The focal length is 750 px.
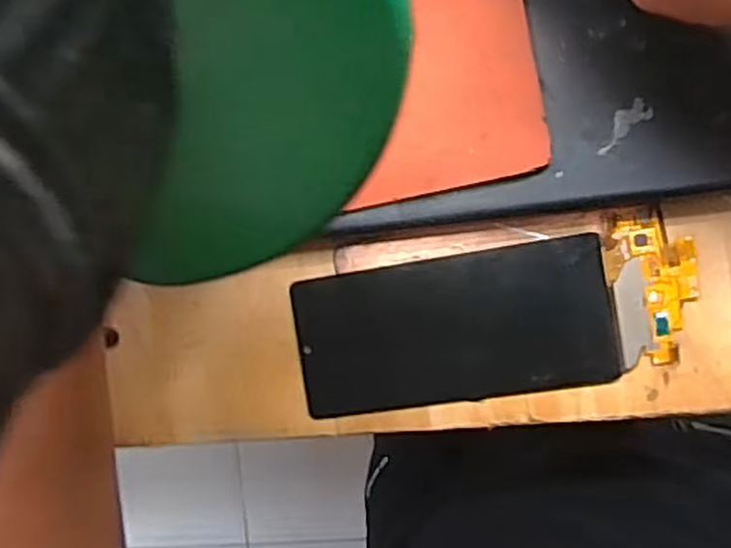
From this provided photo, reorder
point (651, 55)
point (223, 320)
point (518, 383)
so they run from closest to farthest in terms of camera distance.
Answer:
point (651, 55), point (518, 383), point (223, 320)

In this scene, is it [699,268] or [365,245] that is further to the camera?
[365,245]

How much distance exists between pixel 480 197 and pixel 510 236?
27 millimetres

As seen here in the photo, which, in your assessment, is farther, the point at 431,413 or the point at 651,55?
the point at 431,413

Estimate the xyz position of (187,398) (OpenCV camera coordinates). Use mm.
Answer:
(-92, 65, 392)

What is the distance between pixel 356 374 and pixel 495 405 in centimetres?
7.0

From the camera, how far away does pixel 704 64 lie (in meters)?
0.31

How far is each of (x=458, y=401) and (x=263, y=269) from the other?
0.382 feet

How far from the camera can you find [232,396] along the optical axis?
38.4cm

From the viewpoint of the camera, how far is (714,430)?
21.70 inches

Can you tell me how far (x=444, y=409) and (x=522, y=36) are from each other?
0.582ft

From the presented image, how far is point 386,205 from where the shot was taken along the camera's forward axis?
0.34 m

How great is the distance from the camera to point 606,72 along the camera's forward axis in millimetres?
320

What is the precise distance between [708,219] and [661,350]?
0.208 ft

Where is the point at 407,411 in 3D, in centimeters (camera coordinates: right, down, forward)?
(2.0, 6.8, 36.6)

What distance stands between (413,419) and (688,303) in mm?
141

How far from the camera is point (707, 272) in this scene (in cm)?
33.3

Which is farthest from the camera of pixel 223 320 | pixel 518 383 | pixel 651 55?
pixel 223 320

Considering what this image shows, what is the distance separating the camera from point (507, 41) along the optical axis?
324mm

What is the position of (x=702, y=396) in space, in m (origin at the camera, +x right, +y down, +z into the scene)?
(0.154, 0.056, 0.334)

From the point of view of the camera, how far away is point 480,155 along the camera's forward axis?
327mm

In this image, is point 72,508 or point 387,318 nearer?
point 72,508

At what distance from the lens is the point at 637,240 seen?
1.105 feet
